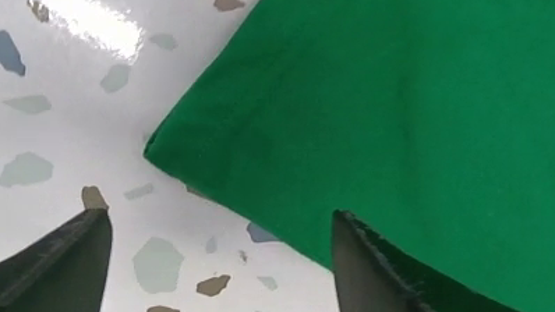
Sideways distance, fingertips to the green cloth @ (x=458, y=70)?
7.5 centimetres to the right
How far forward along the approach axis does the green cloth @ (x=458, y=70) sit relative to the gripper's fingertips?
4.7 centimetres
